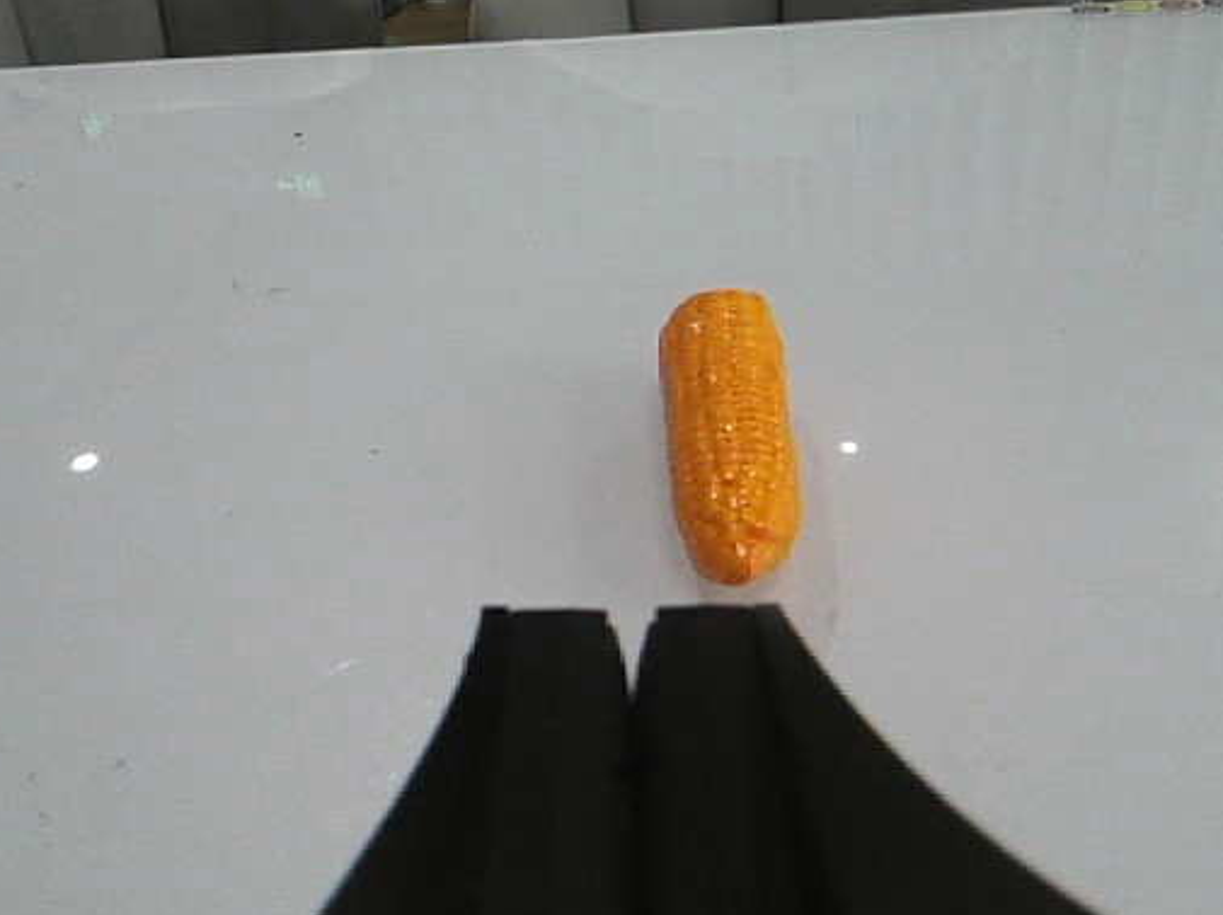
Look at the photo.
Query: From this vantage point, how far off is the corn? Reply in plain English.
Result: From the viewpoint of this photo, the corn is 14 inches away.
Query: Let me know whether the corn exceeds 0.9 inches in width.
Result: Yes
